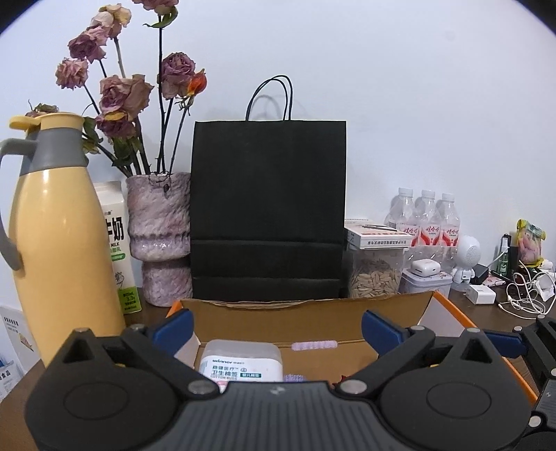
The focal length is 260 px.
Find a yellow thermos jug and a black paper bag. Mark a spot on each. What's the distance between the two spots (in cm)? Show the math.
Yellow thermos jug: at (56, 251), depth ~ 18.0 cm
Black paper bag: at (269, 184), depth ~ 39.4 cm
Gap across the image ~ 22.5 cm
Depth gap = 39.4 - 18.0 = 21.4 cm
Straight-line distance = sqrt(gap across the image**2 + depth gap**2) = sqrt(22.5**2 + 21.4**2) = 31.1 cm
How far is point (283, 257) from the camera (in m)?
0.42
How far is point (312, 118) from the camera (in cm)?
46.5
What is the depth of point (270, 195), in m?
0.40
